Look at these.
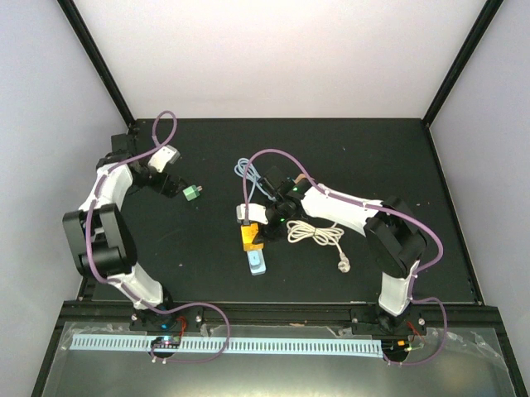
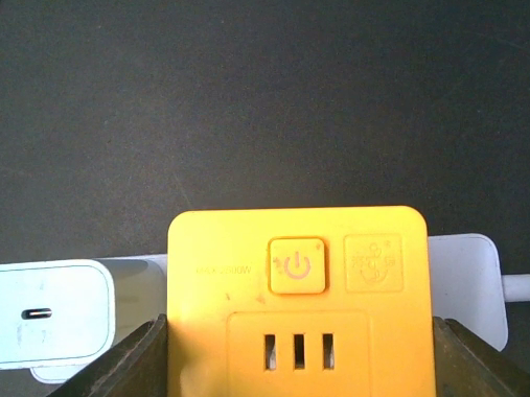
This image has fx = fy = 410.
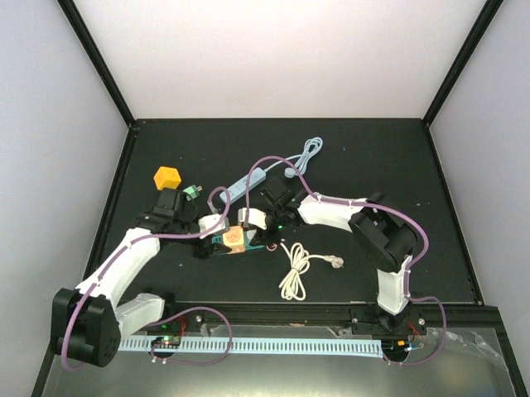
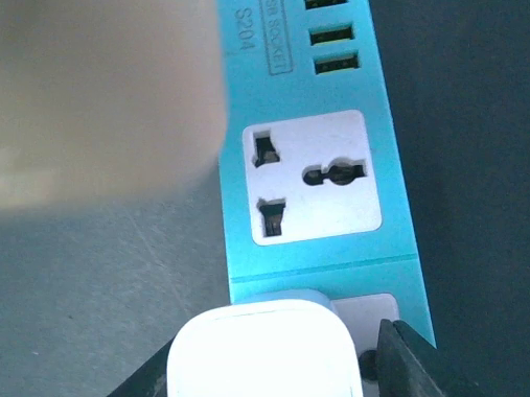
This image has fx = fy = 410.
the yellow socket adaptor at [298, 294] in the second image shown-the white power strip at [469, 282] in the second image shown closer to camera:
The yellow socket adaptor.
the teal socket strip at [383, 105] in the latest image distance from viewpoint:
0.10 m.
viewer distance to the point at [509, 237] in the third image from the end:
0.17 m.
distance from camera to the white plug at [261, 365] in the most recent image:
0.07 m.
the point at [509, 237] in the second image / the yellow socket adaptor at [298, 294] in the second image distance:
0.13 m.
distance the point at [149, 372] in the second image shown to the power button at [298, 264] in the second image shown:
0.04 m.
